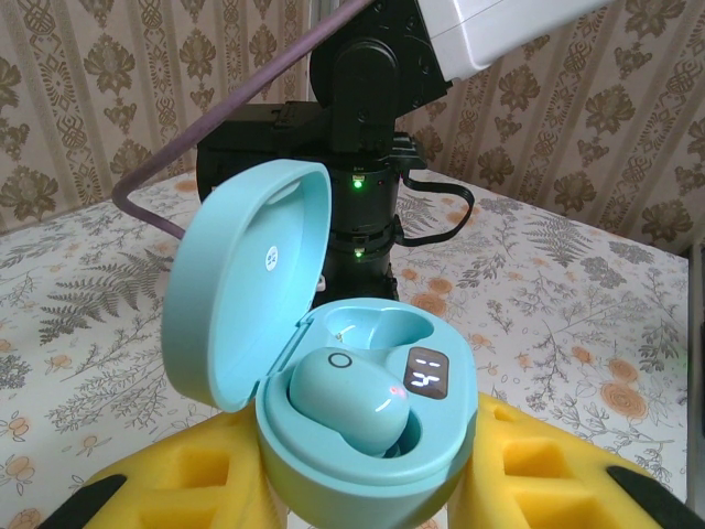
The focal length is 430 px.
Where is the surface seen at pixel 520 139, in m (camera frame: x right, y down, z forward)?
(0.282, -0.216, 0.734)

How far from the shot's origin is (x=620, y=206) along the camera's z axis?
692 millimetres

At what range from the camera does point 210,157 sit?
0.260 m

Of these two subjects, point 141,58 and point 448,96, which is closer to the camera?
point 141,58

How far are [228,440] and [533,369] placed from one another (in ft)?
1.309

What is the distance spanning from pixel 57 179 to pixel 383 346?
2.028 feet

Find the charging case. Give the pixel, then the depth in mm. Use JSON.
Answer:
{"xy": [364, 490], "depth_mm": 61}

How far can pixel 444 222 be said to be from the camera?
2.076ft

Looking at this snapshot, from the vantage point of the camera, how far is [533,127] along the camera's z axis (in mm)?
714

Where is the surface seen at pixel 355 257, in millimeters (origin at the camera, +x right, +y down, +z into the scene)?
(-1, -6, 301)

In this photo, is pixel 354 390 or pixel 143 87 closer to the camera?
pixel 354 390

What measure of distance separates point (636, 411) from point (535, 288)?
0.581 ft

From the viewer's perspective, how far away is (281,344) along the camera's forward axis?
9.5 centimetres

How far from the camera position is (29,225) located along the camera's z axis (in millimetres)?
548

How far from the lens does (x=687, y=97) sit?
0.586 metres

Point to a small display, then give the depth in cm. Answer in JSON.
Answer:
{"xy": [427, 375], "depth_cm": 8.3}

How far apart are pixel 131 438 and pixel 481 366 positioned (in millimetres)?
304

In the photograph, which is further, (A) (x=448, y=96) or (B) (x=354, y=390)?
(A) (x=448, y=96)

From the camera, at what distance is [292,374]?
0.258 ft
